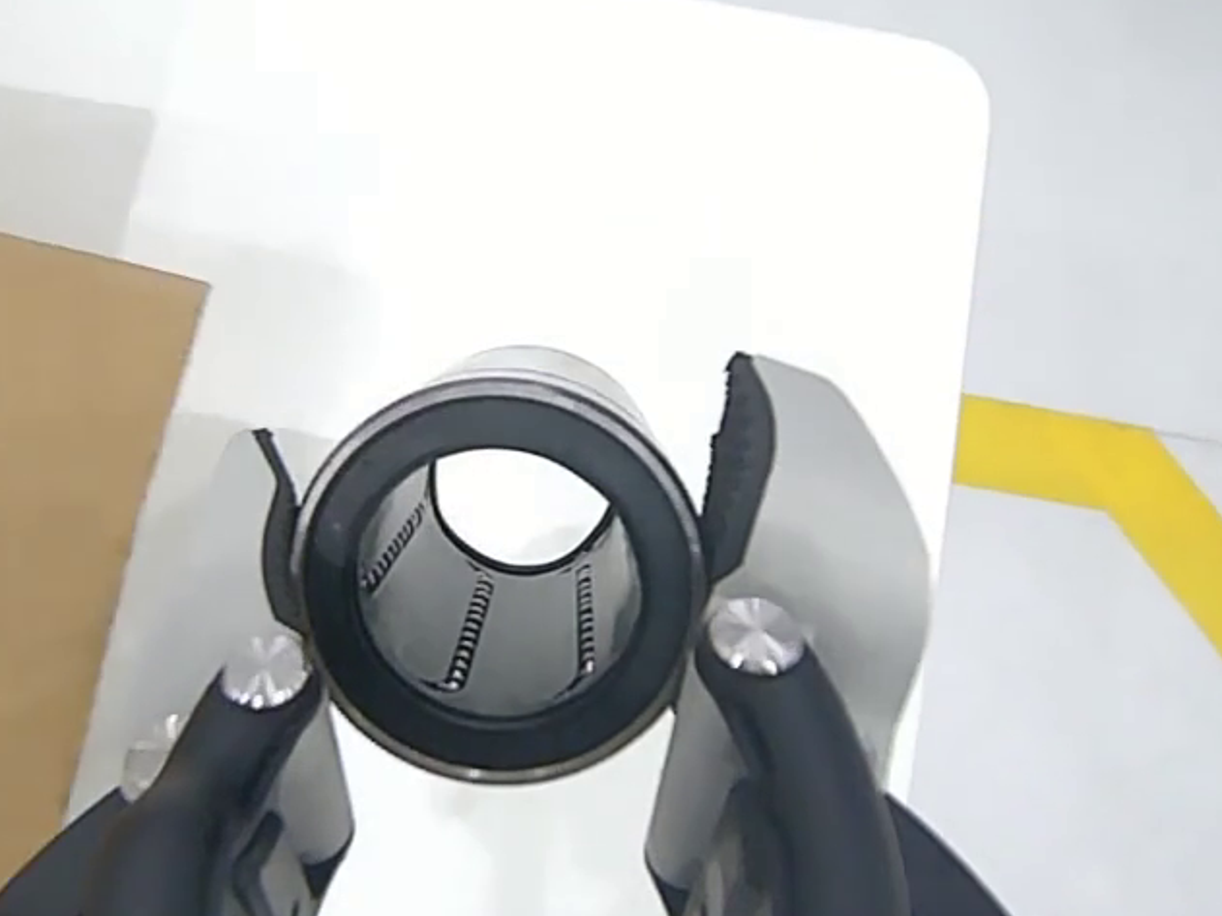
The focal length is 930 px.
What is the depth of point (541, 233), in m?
0.371
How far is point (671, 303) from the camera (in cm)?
36.4
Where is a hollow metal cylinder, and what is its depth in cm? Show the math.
Pixel: (475, 663)
Edge pixels: (397, 403), (605, 754)
Apparent size = sqrt((605 - 397)^2 + (754 - 403)^2) = 408 px
Real size: about 4.7 cm
Distance = focal length * real size / apparent size = 930 * 4.7 / 408 = 10.7 cm
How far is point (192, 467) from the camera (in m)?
0.360
